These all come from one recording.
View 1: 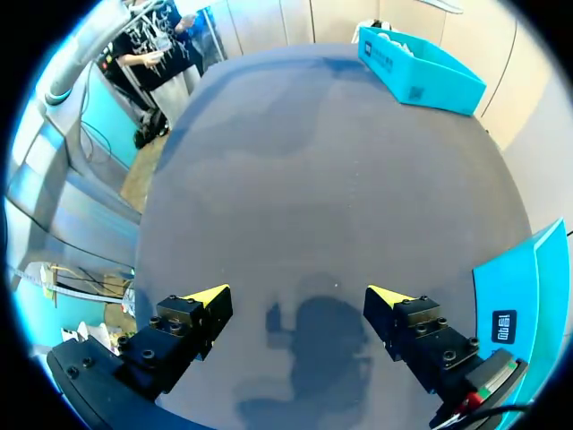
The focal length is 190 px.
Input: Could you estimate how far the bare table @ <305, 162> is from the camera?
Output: 12.4 inches
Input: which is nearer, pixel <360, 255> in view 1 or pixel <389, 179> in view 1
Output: Pixel <360, 255> in view 1
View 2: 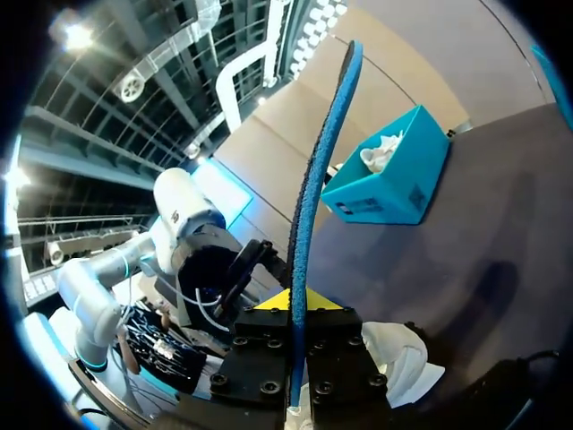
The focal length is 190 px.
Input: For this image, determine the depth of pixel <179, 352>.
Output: 31.2 inches
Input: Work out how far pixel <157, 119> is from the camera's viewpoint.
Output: 125.0 inches
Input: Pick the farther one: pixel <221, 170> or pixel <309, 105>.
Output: Pixel <309, 105>
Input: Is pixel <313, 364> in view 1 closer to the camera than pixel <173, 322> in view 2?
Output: Yes
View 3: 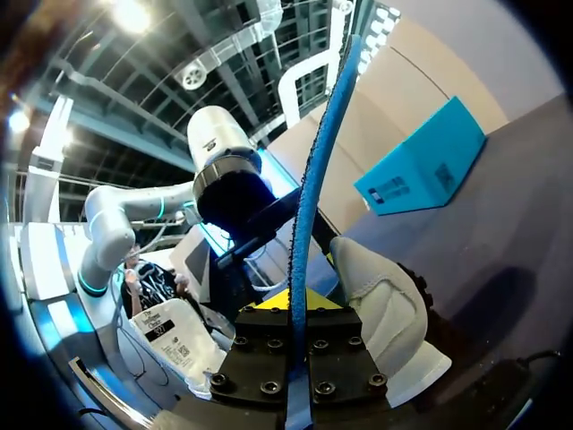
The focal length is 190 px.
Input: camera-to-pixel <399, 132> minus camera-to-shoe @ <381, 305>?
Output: 70.7 inches
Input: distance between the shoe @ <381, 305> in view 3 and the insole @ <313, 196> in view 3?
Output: 2.8 inches
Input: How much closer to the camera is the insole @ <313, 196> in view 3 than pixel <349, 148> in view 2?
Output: 78.7 inches
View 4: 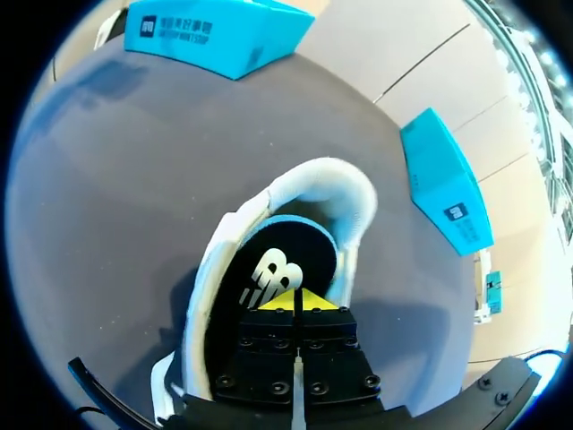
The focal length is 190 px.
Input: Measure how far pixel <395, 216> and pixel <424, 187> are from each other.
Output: 4.8 inches
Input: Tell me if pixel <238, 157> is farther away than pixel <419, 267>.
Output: No
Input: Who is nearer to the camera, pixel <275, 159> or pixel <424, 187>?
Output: Pixel <275, 159>
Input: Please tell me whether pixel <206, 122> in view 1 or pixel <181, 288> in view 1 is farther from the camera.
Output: Pixel <206, 122> in view 1
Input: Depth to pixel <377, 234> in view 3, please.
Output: 18.3 inches
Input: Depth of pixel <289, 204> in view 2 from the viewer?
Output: 80.0 inches
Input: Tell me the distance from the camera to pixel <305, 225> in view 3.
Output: 3.2 inches
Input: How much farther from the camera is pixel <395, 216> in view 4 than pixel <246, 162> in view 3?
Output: 5.0 inches
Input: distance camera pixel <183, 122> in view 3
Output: 143.0 inches
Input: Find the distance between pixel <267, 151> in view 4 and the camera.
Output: 8.4 inches
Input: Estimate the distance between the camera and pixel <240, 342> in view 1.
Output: 8.6 inches
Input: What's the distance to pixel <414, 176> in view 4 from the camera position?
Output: 14.5 inches
